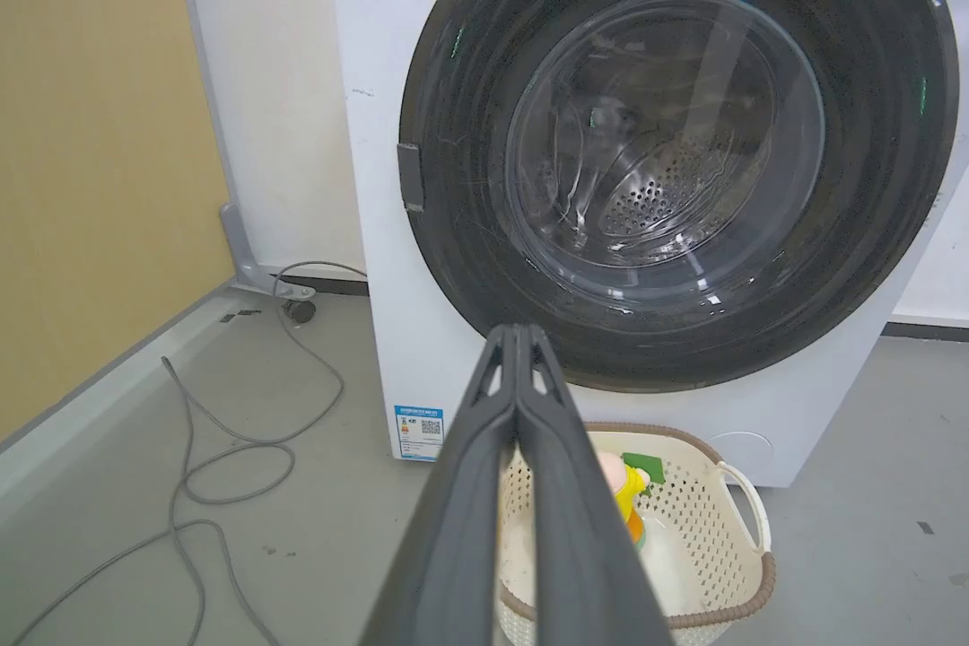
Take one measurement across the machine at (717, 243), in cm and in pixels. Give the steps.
Physical size ≈ 59.4 cm
Endpoints: (363, 243), (927, 243)
Size in the image = 927 − 363 = 564 px
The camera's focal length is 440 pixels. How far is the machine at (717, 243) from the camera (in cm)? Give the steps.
Distance = focal length × physical size ÷ size in the image = 440 × 59.4 ÷ 564 = 46.3 cm
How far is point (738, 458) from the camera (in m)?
0.618
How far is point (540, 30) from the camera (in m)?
0.361
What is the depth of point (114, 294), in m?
0.743
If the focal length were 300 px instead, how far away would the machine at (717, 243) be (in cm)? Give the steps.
Distance = focal length × physical size ÷ size in the image = 300 × 59.4 ÷ 564 = 31.6 cm
